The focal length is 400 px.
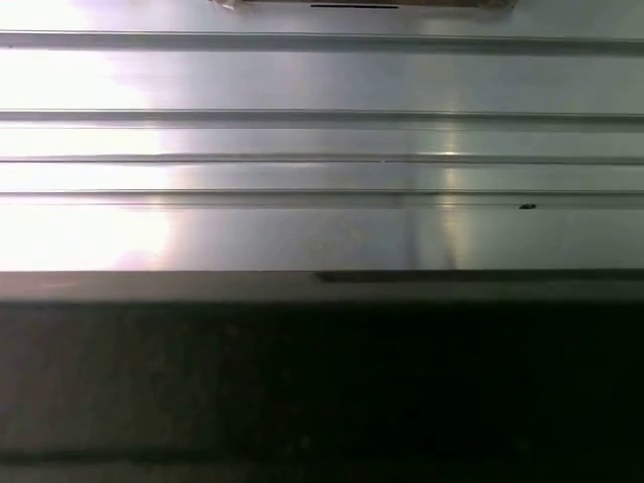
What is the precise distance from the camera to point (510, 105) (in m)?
0.203

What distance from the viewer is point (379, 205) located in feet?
0.683

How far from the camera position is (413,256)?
20.9 cm

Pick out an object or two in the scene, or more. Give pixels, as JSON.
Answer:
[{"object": "dark band", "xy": [322, 382]}]

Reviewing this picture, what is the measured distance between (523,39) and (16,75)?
256 millimetres

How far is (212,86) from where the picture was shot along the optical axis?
0.198 metres

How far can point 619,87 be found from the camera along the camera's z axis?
20.5 centimetres

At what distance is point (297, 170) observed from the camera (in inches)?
8.03

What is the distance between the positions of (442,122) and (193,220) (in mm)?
137

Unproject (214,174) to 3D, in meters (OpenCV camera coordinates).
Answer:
(-0.053, -0.036, 0.203)

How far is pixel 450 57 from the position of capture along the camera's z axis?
0.662 ft

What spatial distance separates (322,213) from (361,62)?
78 mm

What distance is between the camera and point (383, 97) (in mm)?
201

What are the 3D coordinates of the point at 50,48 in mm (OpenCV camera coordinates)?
(-134, -98, 196)

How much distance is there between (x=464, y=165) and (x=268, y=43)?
0.386 ft
